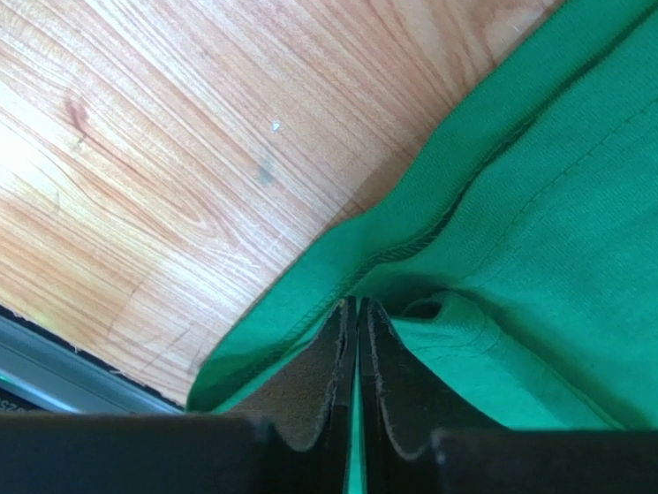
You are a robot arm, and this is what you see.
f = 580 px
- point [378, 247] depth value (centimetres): 14.2
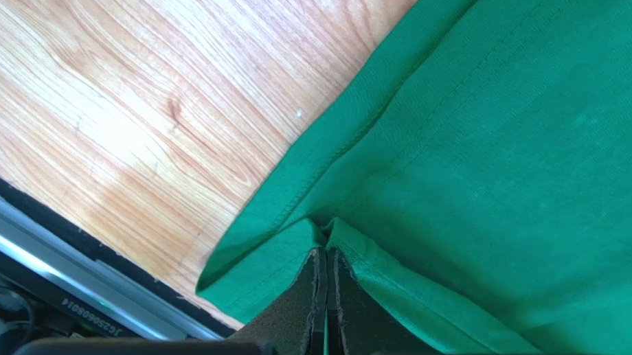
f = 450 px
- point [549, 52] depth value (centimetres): 13.3
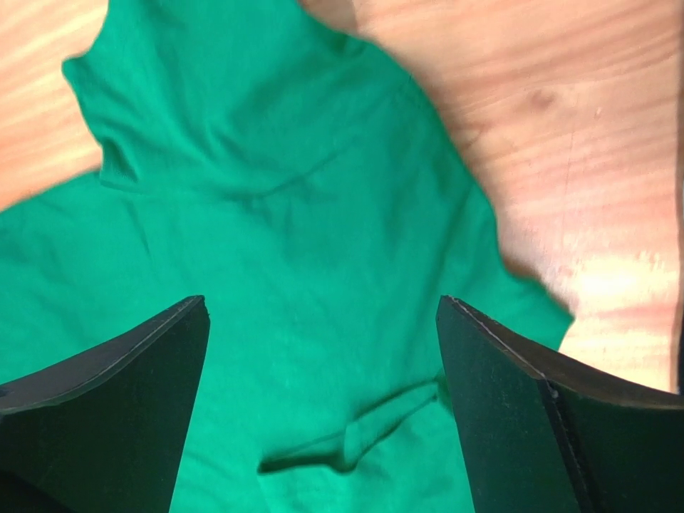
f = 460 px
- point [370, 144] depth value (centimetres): 24.1
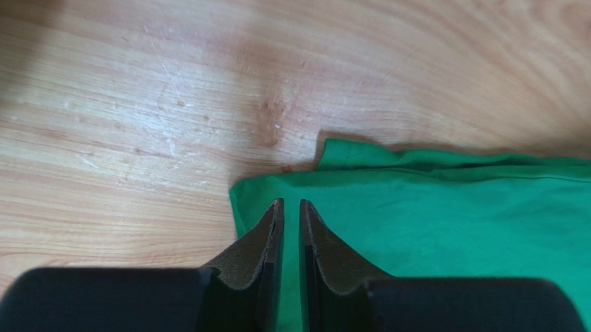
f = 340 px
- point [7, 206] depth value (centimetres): 17.0
